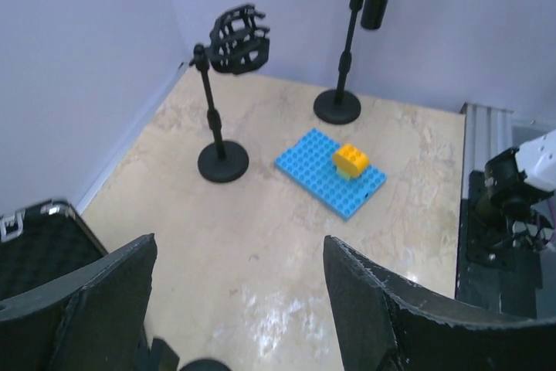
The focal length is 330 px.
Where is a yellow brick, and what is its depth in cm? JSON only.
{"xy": [350, 160], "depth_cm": 61.0}
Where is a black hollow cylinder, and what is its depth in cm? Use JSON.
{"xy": [373, 17], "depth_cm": 54.5}
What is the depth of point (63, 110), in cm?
61.4
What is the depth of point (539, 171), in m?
0.451
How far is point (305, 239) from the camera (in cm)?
61.2
